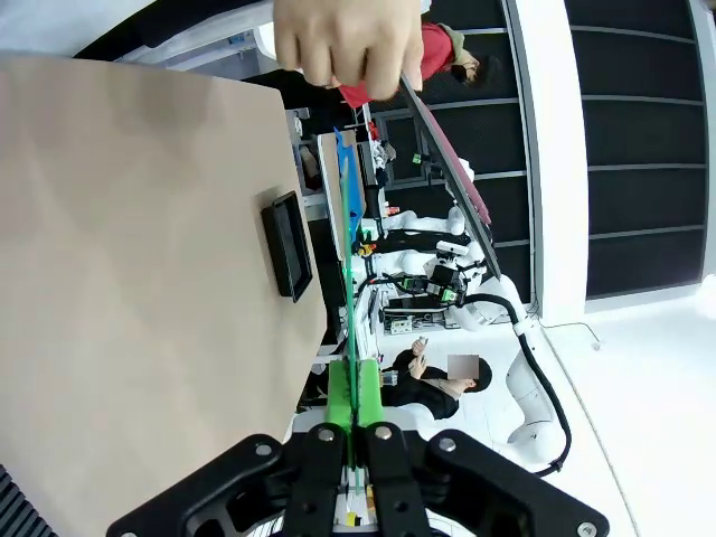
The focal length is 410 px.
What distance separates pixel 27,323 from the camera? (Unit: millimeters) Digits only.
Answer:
213
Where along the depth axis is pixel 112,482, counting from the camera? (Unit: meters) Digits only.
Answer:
0.264
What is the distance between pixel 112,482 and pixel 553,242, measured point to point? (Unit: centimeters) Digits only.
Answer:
480.2
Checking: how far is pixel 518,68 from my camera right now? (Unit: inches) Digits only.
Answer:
153.0
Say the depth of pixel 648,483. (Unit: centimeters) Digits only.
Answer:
226.5
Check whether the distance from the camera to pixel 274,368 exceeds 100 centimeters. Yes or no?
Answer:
No
